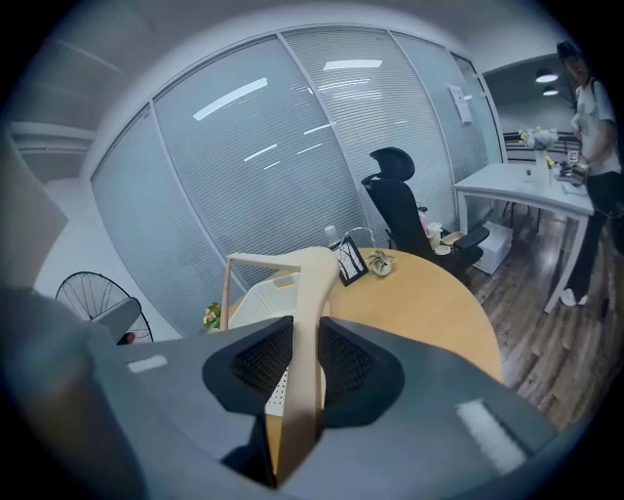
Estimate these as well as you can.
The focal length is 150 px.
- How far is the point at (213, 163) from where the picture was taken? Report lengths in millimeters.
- 756 millimeters.
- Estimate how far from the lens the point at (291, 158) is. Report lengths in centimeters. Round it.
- 82 centimeters.
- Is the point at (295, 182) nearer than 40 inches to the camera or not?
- Yes.
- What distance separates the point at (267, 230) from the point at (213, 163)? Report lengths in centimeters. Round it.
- 57 centimeters.
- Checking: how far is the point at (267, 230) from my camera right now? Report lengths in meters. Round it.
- 0.96 meters.
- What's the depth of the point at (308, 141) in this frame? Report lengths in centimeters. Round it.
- 80 centimeters.
